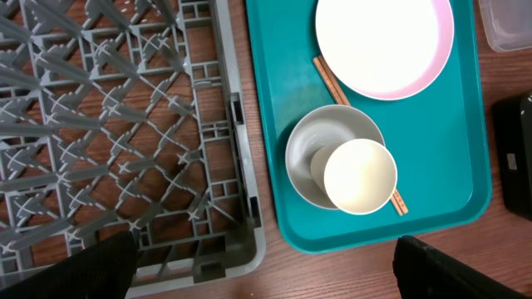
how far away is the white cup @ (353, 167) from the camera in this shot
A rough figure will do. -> 27 cm
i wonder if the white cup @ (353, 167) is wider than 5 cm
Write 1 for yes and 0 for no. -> 1
